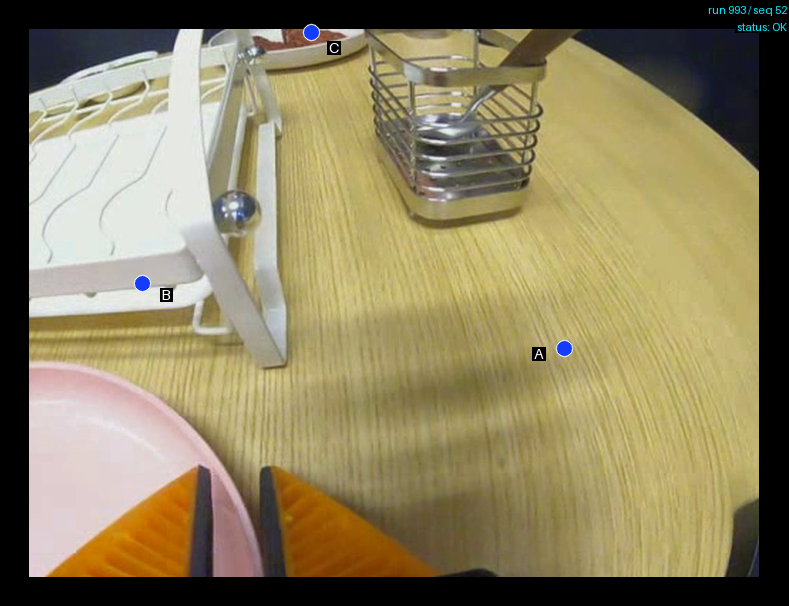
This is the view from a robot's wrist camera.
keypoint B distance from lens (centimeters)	13.1
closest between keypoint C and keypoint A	keypoint A
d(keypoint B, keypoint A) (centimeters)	17.1
